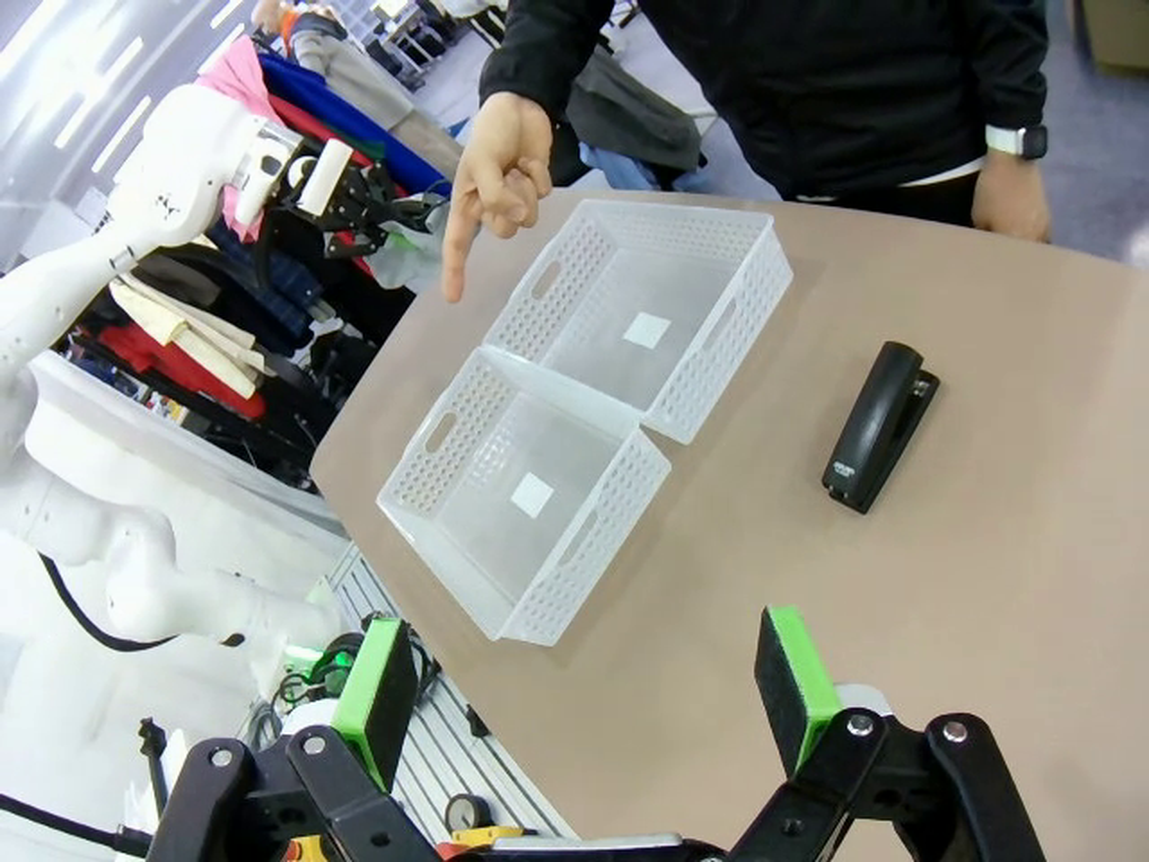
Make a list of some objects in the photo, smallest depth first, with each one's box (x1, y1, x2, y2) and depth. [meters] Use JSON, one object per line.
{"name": "black stapler", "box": [822, 341, 939, 514], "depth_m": 0.411}
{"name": "black wristwatch", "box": [986, 126, 1048, 160], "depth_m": 0.473}
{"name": "white plastic basket", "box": [485, 201, 792, 444], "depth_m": 0.676}
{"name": "white plastic basket", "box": [377, 348, 670, 645], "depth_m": 0.684}
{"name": "pink cloth", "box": [196, 36, 282, 242], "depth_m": 1.567}
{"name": "blue cloth", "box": [259, 52, 451, 198], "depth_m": 1.637}
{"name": "red cloth", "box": [99, 323, 266, 420], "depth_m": 1.819}
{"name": "beige cloth", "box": [110, 275, 268, 399], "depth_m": 1.852}
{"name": "blue cloth", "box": [205, 221, 323, 336], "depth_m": 1.868}
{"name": "blue cloth", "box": [580, 142, 706, 192], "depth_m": 2.101}

